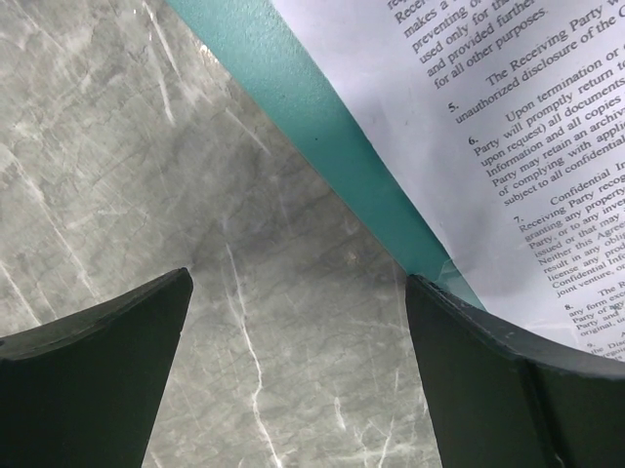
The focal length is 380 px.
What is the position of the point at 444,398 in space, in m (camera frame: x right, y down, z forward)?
(0.037, 0.045, 0.106)

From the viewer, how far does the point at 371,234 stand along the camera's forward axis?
14.3cm

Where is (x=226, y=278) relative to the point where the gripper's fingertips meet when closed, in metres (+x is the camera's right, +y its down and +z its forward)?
(-0.030, 0.000, 0.010)

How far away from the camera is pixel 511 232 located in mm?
136

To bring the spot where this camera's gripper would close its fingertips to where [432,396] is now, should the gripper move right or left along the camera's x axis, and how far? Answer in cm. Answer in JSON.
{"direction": "right", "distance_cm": 4.3}

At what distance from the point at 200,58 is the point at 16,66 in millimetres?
63

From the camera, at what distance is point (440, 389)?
0.11 meters

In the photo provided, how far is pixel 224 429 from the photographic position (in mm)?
215

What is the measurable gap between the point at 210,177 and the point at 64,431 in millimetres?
87

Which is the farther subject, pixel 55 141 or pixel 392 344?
pixel 392 344

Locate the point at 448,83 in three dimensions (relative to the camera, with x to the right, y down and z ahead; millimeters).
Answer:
(41, -46, 113)

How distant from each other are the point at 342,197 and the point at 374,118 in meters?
0.03

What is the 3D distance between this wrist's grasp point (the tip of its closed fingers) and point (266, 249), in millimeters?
17

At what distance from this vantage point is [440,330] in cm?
11.0

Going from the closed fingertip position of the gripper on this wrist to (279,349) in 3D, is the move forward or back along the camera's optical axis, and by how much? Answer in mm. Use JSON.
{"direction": "forward", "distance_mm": 29}

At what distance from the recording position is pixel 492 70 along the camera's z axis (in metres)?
0.11

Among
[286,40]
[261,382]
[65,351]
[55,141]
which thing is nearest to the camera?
[65,351]

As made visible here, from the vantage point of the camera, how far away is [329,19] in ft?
0.35

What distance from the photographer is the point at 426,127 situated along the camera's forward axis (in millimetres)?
120

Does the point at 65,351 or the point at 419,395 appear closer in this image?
the point at 65,351

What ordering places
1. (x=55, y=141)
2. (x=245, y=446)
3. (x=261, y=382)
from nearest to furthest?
1. (x=55, y=141)
2. (x=261, y=382)
3. (x=245, y=446)

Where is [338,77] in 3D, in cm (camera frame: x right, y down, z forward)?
(0.8, -4.8, 11.5)

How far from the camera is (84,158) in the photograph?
5.44 inches

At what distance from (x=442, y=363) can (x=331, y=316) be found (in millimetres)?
63

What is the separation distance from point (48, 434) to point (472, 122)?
132mm

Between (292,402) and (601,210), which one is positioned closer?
(601,210)

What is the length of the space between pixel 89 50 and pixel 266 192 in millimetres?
71
